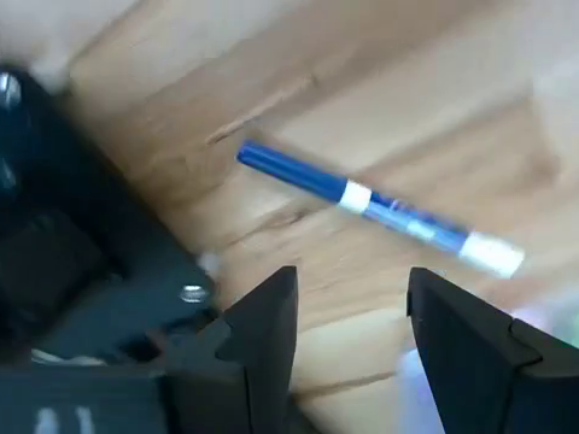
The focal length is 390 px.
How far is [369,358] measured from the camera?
0.745ft

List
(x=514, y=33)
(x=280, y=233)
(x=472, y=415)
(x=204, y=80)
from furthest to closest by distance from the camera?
1. (x=280, y=233)
2. (x=204, y=80)
3. (x=514, y=33)
4. (x=472, y=415)

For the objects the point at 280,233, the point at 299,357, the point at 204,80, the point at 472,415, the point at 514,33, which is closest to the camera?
the point at 472,415

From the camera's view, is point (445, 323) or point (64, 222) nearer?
point (445, 323)

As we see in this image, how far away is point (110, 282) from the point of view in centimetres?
18.6

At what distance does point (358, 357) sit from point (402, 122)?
14.4cm

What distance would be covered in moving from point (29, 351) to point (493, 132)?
0.188 meters

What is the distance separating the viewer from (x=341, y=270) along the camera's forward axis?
0.195 metres

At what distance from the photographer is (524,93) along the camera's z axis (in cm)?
13.8

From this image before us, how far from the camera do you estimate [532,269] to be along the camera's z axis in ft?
0.586

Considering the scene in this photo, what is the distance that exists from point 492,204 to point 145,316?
0.170 metres

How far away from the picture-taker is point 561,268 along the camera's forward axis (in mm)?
176

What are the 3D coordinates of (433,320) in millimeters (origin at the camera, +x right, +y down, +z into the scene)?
(32, 23, 85)

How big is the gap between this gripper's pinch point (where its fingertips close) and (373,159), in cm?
7.1

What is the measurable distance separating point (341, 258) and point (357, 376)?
0.093 meters

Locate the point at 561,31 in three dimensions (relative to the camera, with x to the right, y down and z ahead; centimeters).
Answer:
(9.4, -6.4, 12.6)

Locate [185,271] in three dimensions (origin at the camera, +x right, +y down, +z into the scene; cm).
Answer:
(-4.7, 2.5, 18.2)

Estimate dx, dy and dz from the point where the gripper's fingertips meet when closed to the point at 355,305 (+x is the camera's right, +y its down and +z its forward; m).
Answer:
(0.016, 0.027, 0.098)

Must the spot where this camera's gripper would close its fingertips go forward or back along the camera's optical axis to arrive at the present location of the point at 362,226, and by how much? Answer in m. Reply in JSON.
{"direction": "forward", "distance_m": 0.072}

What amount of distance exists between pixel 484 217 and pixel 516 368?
126 millimetres

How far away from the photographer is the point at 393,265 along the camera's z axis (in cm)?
18.9

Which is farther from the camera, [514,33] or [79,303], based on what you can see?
[79,303]

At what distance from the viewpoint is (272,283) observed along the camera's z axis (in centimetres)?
9.2

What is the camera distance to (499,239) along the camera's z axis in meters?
0.173

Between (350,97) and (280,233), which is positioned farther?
(280,233)

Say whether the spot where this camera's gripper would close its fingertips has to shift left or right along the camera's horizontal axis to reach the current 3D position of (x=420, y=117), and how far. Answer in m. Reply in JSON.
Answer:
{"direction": "right", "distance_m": 0.031}

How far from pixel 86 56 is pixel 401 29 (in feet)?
0.390
